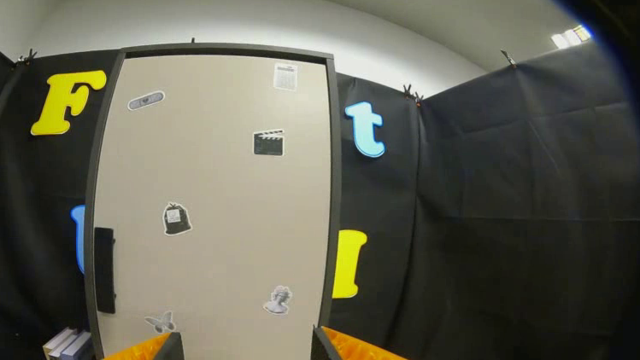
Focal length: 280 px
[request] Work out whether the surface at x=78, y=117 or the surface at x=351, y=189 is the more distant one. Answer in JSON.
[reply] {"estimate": "surface at x=351, y=189"}
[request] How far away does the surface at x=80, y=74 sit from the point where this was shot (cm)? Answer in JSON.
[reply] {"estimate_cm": 69.4}
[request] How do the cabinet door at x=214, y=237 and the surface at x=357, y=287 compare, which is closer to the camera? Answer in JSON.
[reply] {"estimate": "cabinet door at x=214, y=237"}
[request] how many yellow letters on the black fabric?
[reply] There are two yellow letters.
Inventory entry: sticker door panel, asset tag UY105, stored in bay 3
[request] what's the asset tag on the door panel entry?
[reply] The asset tag is UY105.
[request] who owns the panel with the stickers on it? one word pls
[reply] Unknown
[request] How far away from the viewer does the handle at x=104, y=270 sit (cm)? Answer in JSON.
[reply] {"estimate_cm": 27.5}
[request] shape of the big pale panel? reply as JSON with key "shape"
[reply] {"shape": "rectangle"}
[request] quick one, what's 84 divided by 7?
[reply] It's 12
